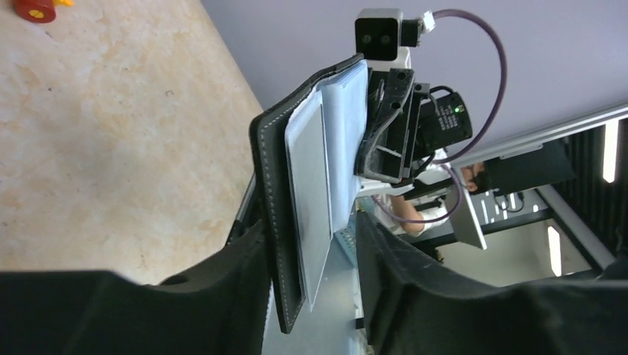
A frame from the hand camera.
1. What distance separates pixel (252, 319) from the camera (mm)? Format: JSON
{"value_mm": 88}
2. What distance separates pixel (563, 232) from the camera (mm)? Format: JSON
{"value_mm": 4130}
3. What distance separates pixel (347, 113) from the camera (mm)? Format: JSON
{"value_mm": 179}
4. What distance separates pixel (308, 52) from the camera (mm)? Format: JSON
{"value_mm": 706}
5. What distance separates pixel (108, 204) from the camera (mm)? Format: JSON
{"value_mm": 304}
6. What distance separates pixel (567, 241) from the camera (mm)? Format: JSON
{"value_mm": 4083}
